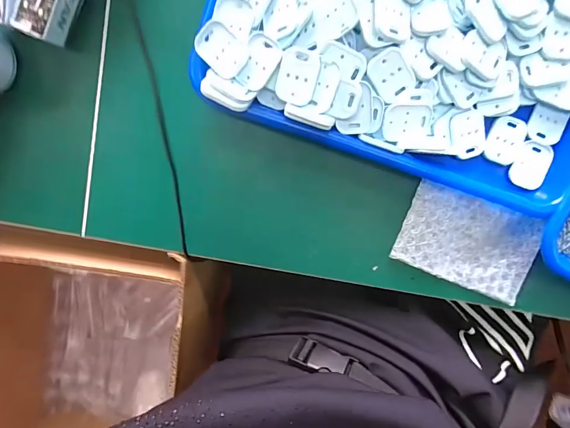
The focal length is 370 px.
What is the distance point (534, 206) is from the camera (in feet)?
1.014

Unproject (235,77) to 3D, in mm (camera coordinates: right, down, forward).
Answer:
(-39, -107, 286)

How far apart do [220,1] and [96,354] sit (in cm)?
70.4

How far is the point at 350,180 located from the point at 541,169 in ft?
0.540

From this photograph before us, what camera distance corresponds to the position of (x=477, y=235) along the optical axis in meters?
0.332

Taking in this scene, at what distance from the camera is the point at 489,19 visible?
27.9 cm

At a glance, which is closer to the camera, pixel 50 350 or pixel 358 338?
pixel 358 338

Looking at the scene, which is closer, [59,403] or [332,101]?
[332,101]

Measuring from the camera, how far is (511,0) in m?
0.278

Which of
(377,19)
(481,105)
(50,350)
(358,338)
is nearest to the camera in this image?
(377,19)

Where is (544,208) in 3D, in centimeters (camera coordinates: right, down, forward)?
(21.6, -0.5, 30.4)

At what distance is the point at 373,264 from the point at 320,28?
0.205 meters

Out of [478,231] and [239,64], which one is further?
[478,231]

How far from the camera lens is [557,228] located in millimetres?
300

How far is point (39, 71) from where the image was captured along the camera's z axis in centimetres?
32.1

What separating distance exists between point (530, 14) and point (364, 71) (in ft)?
0.437

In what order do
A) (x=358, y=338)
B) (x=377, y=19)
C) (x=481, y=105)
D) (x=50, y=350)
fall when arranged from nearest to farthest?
(x=377, y=19) < (x=481, y=105) < (x=358, y=338) < (x=50, y=350)

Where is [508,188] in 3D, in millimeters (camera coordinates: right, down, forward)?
(197, -22, 322)

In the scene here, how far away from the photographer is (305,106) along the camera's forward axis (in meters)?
0.287

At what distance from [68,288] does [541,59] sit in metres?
0.766

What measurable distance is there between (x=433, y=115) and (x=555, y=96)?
0.097 m

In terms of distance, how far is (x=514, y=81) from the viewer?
0.296 metres

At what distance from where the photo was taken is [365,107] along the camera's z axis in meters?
0.286
